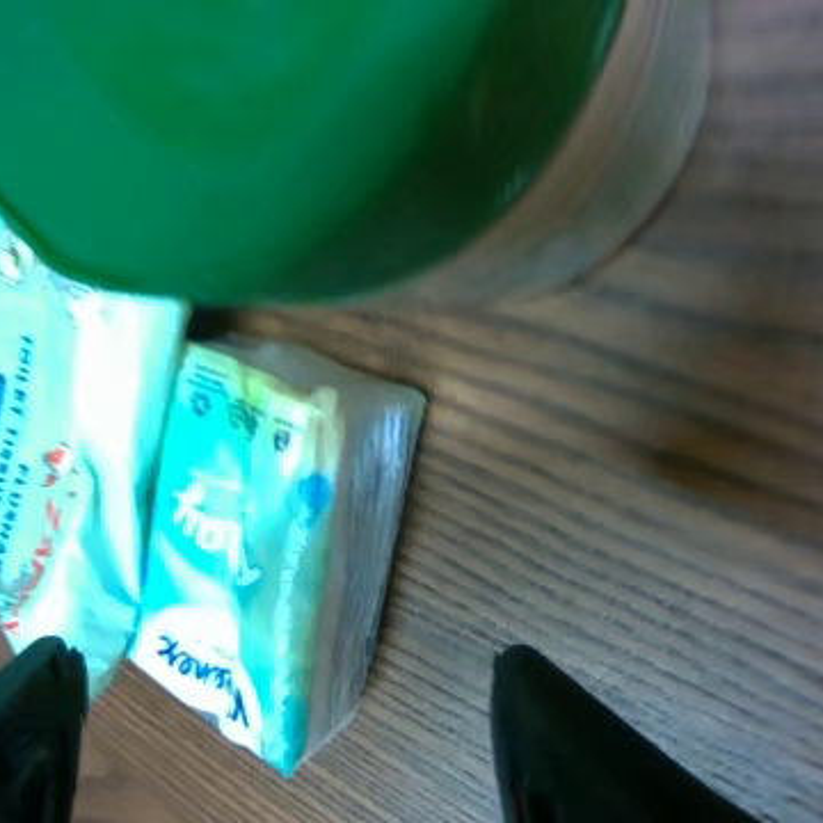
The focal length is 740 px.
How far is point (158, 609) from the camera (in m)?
0.15
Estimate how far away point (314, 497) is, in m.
0.12
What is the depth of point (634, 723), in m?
0.13
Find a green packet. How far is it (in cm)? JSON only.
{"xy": [289, 430], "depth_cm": 12.6}
